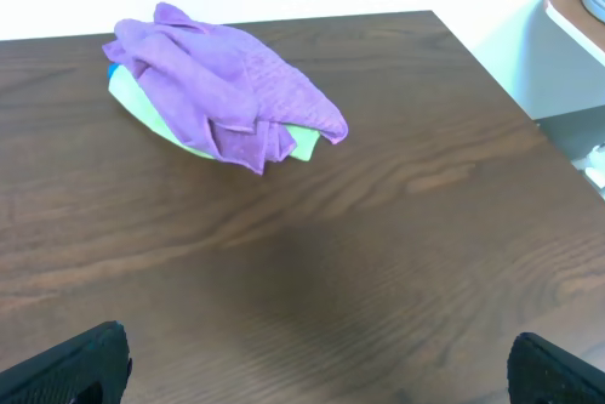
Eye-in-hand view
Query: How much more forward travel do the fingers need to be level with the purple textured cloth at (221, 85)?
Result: 314 millimeters
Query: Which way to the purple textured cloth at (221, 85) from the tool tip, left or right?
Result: Left
